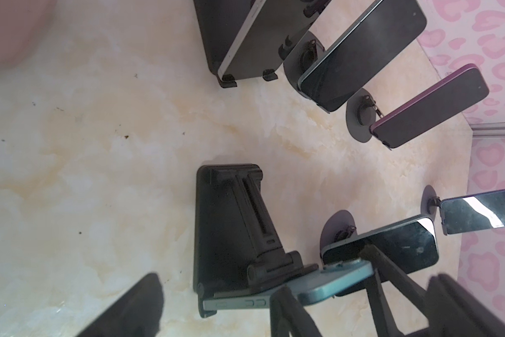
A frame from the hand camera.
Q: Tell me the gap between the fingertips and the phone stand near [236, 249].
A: 204mm
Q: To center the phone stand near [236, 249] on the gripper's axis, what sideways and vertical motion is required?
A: 55mm to the left, then 137mm down
